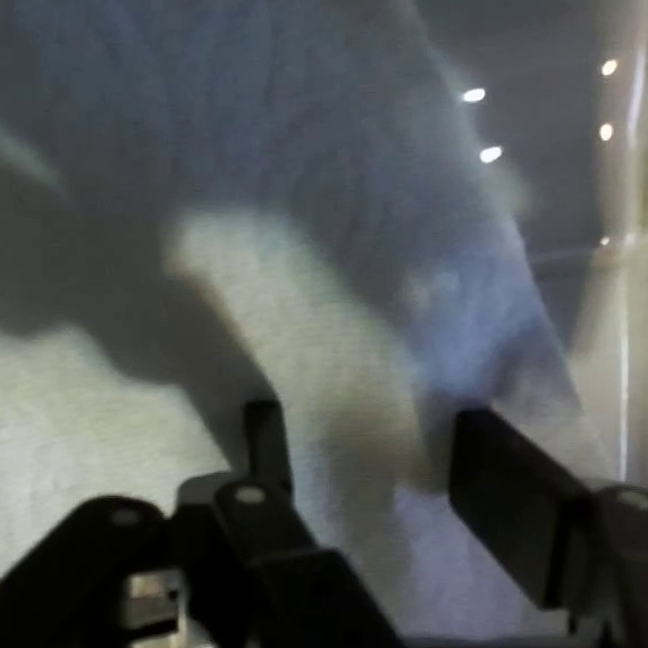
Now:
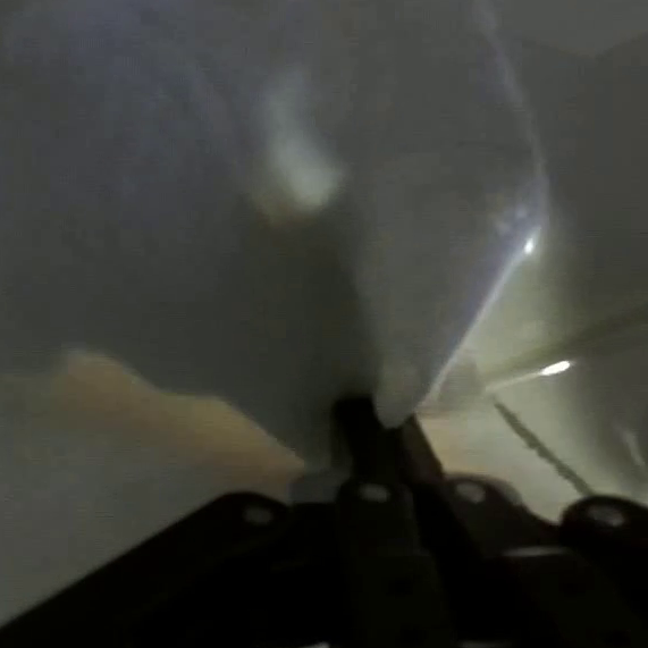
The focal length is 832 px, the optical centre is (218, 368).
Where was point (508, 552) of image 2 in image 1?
on the gripper
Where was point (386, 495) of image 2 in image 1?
on the gripper
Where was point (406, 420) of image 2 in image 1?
on the gripper
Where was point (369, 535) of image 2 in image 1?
on the gripper
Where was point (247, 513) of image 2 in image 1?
on the gripper
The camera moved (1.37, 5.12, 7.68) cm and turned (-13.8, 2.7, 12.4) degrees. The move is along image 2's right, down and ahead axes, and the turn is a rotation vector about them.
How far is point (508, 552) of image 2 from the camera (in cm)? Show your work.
Match in image 1: it moves with the camera, so can't triangulate
Estimated depth ≈ 10.5 cm
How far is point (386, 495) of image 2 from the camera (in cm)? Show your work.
Match in image 1: it moves with the camera, so can't triangulate
Estimated depth ≈ 12.5 cm
